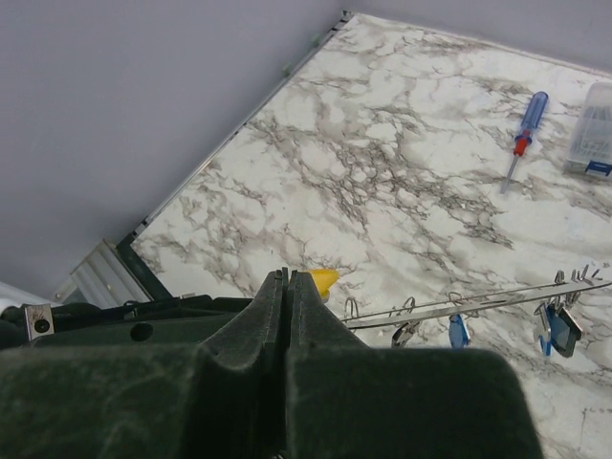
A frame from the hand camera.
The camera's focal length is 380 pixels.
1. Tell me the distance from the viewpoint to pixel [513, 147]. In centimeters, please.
About 56.6 centimeters from the camera.
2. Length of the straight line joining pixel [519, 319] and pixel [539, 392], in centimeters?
roughly 8.3 centimeters
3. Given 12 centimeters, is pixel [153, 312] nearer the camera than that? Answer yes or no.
no
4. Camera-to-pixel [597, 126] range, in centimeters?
I'd estimate 49.7 centimeters.
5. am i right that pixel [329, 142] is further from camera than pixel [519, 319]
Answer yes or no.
yes
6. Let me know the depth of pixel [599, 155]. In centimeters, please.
I'd say 47.8 centimeters.
